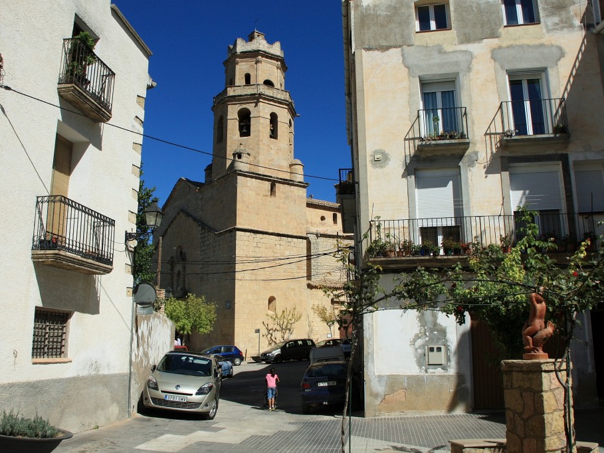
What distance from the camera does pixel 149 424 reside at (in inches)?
468

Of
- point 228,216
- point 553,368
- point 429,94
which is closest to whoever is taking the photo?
point 553,368

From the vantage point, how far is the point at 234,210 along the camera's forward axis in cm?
3652

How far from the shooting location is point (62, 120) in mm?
10245

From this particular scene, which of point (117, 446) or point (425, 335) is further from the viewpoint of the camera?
point (425, 335)

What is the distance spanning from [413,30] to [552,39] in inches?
141

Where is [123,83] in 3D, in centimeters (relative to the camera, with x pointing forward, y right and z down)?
(1289, -412, -332)

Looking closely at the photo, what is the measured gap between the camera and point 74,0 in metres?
10.9

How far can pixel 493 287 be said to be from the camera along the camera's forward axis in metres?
9.73

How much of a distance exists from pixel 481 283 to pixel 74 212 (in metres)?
7.66

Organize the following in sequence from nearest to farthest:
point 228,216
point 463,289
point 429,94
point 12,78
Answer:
point 12,78 < point 463,289 < point 429,94 < point 228,216

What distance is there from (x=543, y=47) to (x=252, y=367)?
21.3 meters

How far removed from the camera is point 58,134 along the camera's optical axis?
35.5ft

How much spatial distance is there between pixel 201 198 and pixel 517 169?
30242mm

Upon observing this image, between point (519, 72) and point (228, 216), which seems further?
point (228, 216)

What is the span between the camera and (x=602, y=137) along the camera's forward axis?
555 inches

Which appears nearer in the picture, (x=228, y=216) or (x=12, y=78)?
(x=12, y=78)

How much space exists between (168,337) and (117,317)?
13.2ft

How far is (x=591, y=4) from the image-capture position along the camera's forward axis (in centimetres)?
1489

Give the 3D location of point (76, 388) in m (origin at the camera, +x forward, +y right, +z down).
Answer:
(10.33, -4.20, 3.01)

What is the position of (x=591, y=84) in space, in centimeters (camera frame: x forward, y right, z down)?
(1445, 741, -363)

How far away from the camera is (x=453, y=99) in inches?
593

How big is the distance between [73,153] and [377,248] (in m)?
6.98
